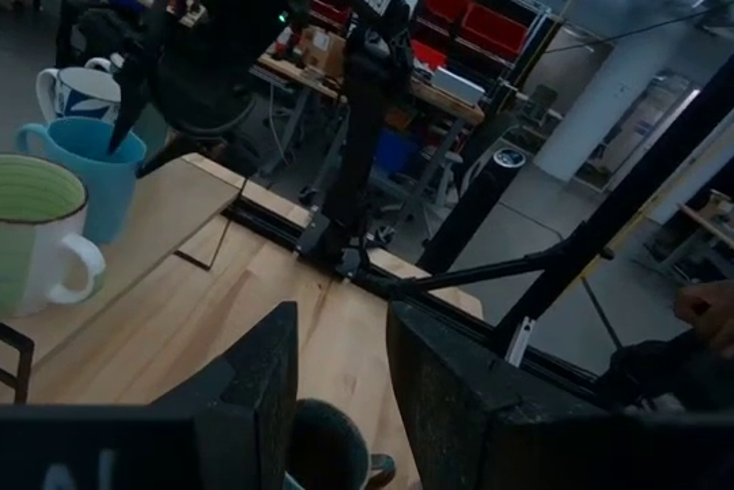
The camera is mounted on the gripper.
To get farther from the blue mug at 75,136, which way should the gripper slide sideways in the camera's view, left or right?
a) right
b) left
a)
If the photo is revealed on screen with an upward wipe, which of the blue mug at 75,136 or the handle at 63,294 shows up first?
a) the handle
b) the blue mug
a)
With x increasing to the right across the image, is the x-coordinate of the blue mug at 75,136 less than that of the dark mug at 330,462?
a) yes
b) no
a)
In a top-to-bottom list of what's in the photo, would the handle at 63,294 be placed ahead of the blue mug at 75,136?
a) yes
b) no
b)
